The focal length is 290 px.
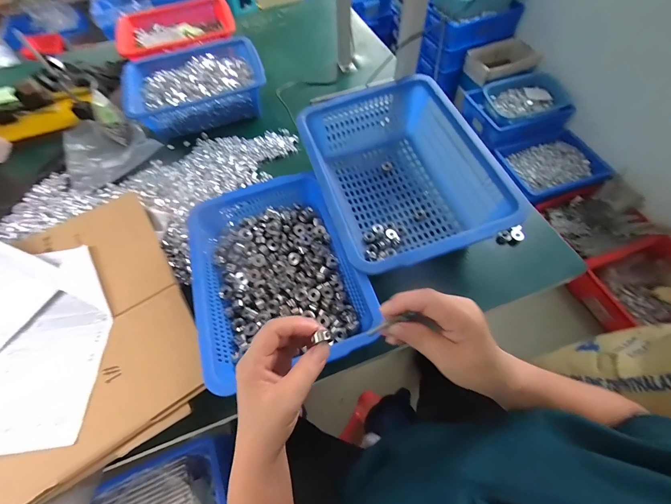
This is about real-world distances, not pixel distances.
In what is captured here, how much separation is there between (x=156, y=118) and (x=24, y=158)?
0.41 m

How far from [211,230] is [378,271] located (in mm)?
284

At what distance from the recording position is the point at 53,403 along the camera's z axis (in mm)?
367

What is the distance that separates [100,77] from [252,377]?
1.00 meters

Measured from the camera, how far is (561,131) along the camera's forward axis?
1.46 m

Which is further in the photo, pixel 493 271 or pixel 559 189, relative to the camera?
pixel 559 189

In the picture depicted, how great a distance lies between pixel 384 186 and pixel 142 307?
47.4 cm

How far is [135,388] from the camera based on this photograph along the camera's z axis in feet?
1.24

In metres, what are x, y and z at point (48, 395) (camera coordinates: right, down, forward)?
(-0.365, 0.183, 0.372)

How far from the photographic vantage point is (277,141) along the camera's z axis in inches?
26.80

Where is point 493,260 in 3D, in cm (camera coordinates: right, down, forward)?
(29.2, 1.6, 54.4)

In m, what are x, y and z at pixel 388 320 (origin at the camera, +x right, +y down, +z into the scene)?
(0.051, 0.065, 0.279)

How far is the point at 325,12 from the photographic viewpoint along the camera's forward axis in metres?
1.00

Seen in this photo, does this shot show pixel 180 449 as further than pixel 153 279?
Yes

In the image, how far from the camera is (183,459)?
2.191 ft

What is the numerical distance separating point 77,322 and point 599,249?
1561mm

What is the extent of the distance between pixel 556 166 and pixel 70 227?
1.77m

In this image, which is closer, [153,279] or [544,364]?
[153,279]

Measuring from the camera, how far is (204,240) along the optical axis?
1.552ft

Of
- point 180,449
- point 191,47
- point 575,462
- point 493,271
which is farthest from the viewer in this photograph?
point 191,47

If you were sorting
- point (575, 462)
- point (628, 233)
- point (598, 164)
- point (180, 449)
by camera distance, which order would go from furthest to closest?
1. point (598, 164)
2. point (628, 233)
3. point (180, 449)
4. point (575, 462)

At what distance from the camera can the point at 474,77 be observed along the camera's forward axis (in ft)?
5.14

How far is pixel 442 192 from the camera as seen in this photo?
557mm
